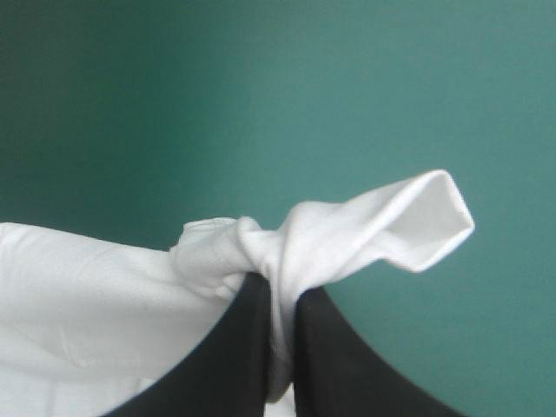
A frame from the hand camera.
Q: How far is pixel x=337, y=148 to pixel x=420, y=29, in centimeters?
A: They're about 12.5 cm apart.
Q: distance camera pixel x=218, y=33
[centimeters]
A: Somewhere near 35.7 cm.
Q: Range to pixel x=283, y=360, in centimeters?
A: Approximately 10.4 cm.
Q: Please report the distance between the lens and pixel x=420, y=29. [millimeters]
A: About 352 mm from the camera.
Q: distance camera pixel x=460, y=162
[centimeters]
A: Its depth is about 32.0 cm.
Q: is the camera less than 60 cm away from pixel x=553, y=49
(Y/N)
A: Y
